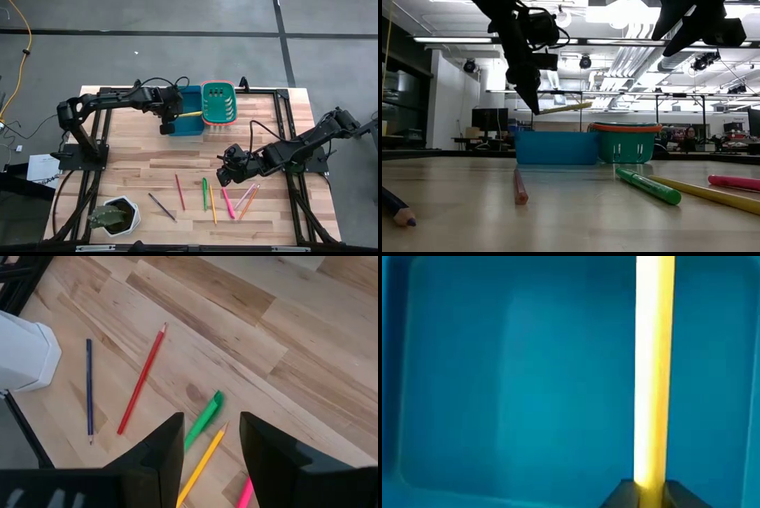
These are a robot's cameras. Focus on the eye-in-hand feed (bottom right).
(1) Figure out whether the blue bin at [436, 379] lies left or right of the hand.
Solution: I'd say left.
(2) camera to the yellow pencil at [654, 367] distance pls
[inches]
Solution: Looks like 3.8 in.
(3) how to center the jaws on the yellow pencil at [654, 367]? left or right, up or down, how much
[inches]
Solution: 0.1 in left and 1.6 in up to line up with the yellow pencil at [654, 367].
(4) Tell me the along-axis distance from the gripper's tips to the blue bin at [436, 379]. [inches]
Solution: Around 5.9 in to go.
